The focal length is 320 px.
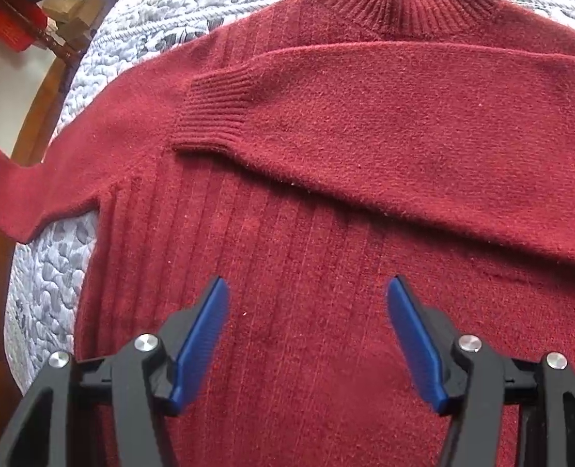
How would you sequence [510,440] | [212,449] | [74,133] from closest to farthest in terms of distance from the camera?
[510,440] < [212,449] < [74,133]

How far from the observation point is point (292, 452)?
173mm

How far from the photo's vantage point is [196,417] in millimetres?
196

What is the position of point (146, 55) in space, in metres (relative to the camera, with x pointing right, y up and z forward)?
(-0.168, 0.200, 0.296)

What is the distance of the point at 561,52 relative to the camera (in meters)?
0.139

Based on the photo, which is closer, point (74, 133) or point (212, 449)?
point (212, 449)

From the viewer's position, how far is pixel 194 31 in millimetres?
283

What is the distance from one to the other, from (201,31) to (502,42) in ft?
0.961

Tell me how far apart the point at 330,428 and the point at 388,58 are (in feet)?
0.849

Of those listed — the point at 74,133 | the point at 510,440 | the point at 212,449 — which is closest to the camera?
the point at 510,440

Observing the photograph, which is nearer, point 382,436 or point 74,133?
point 382,436

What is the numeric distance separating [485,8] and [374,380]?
279 millimetres

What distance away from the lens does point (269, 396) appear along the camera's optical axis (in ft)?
0.603

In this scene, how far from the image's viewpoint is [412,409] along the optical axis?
0.156 metres

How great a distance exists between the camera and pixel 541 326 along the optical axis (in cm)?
13.7

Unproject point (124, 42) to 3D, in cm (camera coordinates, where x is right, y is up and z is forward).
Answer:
(-22.2, 24.3, 32.1)

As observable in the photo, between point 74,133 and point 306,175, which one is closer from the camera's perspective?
point 306,175

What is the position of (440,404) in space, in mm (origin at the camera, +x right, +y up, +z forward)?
(36, -43, 63)

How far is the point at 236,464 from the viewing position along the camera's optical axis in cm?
18.3

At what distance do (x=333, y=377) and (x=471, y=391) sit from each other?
0.128 meters

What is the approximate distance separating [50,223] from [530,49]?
1.550 feet

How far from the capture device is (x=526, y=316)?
14.2 cm

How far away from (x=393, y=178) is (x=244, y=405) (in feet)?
0.580
